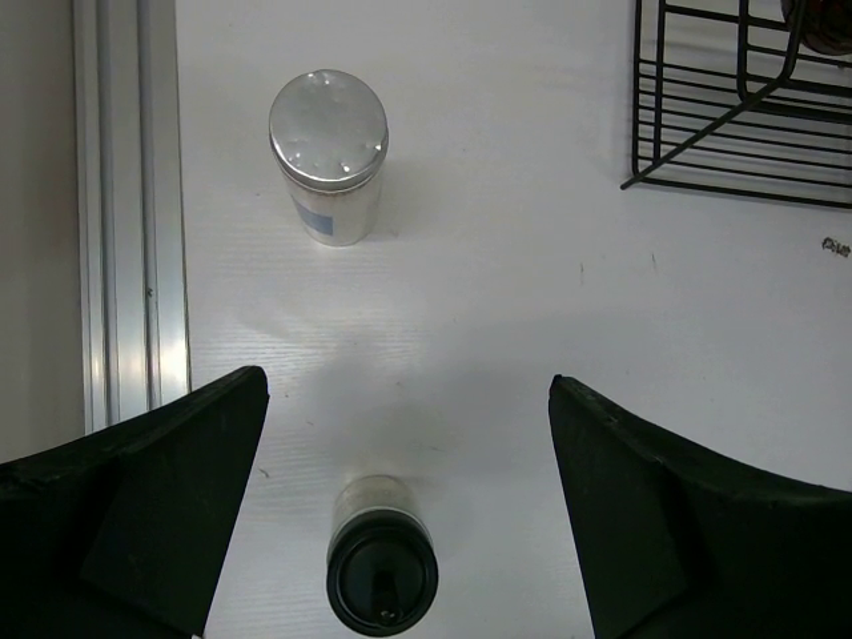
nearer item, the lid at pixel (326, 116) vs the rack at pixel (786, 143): The lid
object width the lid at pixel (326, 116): 5.6 cm
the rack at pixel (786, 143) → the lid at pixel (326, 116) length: 41.9 cm
